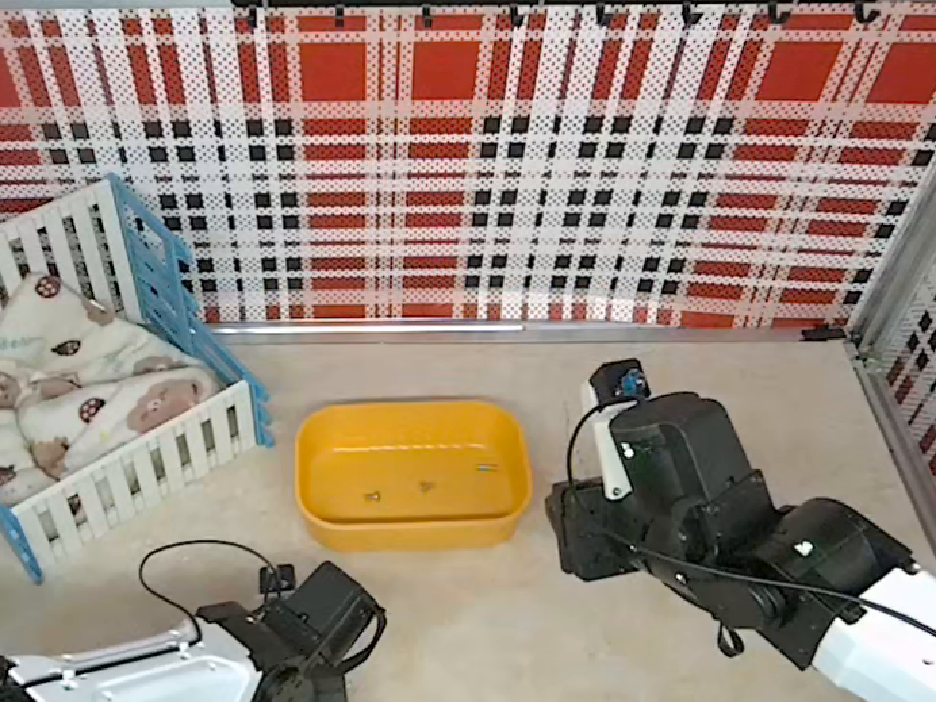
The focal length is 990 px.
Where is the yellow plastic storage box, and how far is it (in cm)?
(372, 475), 108.9 cm
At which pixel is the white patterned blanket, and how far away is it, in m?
(52, 376), 1.167 m
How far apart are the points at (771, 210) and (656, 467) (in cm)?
70.8
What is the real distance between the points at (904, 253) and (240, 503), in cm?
82.3
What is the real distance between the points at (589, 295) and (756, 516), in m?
0.729
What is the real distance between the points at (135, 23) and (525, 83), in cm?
39.8
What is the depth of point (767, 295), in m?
1.243
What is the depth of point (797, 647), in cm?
53.0
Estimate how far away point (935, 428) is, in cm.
115.2
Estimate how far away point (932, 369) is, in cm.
115.8
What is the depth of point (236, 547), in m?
0.842
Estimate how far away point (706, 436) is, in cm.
56.7
